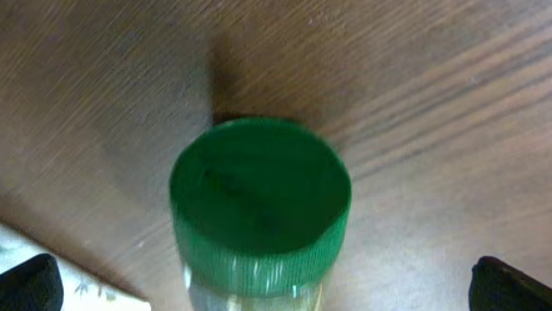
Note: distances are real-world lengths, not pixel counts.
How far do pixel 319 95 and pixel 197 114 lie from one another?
0.172 ft

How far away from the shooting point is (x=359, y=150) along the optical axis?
178 millimetres

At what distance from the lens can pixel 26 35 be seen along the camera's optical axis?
5.92 inches

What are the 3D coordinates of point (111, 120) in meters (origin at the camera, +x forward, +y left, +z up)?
(0.180, 0.074, 0.016)

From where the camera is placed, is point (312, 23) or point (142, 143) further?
point (142, 143)

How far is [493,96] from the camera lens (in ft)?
0.50

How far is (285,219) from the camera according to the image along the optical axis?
136mm

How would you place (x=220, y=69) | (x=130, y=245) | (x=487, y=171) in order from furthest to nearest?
(x=130, y=245) → (x=487, y=171) → (x=220, y=69)

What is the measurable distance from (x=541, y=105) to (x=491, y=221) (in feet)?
0.24

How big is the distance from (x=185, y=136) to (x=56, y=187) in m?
0.10

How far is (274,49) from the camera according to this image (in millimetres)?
145

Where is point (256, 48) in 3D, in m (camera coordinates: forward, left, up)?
(0.145, 0.007, 0.039)

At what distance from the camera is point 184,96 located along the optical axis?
166 millimetres

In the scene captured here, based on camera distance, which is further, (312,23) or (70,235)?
(70,235)

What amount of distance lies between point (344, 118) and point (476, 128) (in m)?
0.05

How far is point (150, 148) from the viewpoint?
0.19 m

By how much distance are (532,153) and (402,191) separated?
5.5 cm

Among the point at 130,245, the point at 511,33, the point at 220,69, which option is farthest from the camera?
the point at 130,245

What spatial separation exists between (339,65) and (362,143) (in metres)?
0.04

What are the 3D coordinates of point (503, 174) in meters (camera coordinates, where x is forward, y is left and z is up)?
(0.180, -0.099, -0.008)

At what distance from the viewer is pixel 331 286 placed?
0.890 ft

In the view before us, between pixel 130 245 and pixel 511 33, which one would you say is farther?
pixel 130 245

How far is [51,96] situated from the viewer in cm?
17.3
